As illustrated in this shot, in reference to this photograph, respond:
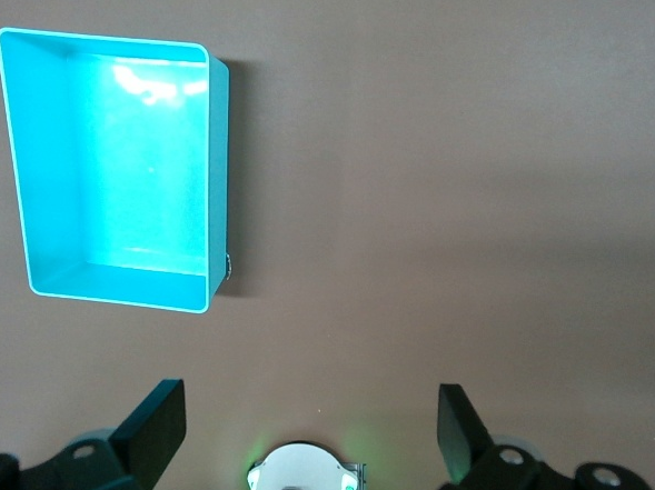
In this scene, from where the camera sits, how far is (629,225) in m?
0.576

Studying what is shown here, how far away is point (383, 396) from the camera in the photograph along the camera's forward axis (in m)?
0.686

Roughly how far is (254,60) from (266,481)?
0.633m

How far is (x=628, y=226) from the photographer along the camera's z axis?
22.72 inches

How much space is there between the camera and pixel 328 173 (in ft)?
1.946

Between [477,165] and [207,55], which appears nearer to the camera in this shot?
[207,55]

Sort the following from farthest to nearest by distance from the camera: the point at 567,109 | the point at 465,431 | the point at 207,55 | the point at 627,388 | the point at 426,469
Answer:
the point at 426,469 → the point at 627,388 → the point at 567,109 → the point at 207,55 → the point at 465,431

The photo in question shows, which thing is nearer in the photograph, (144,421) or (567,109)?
(144,421)

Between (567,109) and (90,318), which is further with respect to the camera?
(90,318)

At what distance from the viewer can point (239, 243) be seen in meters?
0.633

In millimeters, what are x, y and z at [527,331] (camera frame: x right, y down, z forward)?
(299, 130, 633)

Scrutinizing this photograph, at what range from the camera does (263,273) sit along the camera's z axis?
64.3cm

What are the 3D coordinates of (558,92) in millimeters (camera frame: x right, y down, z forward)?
(295, -195, 538)

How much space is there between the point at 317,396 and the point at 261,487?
168 mm

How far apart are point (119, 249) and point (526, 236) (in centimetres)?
59.4

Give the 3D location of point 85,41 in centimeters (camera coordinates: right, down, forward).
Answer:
(-27.4, -23.0, 49.0)

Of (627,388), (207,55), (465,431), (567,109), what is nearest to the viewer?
(465,431)

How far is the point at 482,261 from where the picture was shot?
60.9 cm

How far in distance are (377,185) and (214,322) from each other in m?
0.329

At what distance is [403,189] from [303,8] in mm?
263

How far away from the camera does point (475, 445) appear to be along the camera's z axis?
11.4 centimetres

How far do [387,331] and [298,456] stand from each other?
0.262 meters

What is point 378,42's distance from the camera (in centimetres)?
54.0
